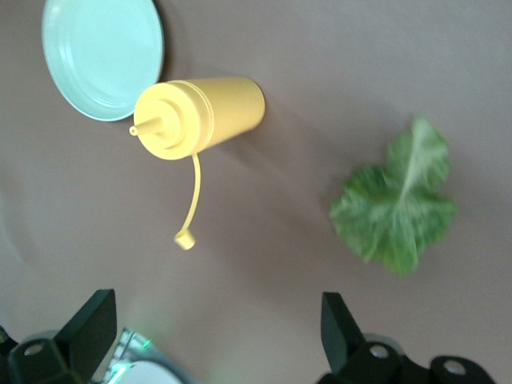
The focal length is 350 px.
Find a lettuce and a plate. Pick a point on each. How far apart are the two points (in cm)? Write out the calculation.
Lettuce: at (391, 213), depth ≈ 37.1 cm
Plate: at (101, 23), depth ≈ 46.5 cm
Offset in the image plane ≈ 42.4 cm
Depth offset = 46.5 − 37.1 = 9.4 cm
Total distance = √(offset in the image plane² + depth offset²) = √(42.4² + 9.4²) = 43.4 cm
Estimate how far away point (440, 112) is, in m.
0.35
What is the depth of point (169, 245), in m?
0.53
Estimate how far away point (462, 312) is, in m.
0.39
